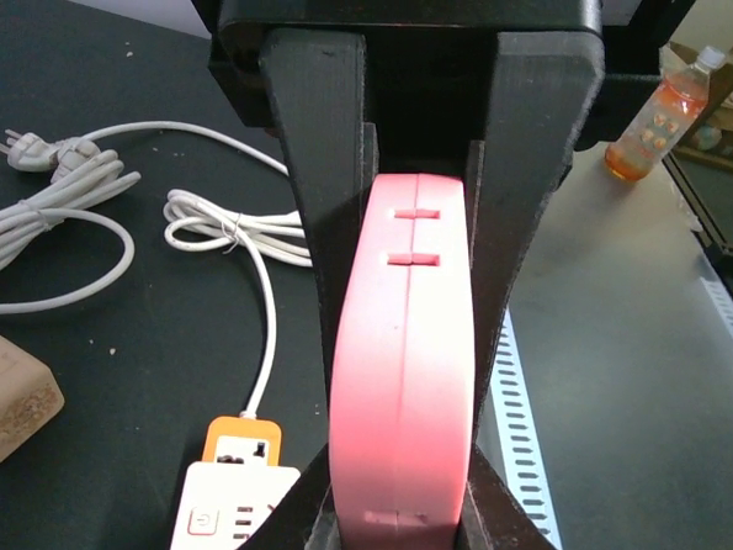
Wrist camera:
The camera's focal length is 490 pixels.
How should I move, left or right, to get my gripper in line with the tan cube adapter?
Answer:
left
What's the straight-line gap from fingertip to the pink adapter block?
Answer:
3.6 cm
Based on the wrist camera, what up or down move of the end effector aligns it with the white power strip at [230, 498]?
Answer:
12.8 cm down
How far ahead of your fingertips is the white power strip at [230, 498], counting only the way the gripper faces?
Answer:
10.5 cm
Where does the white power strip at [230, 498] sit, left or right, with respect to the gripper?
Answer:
left
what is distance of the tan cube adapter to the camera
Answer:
29.1 cm
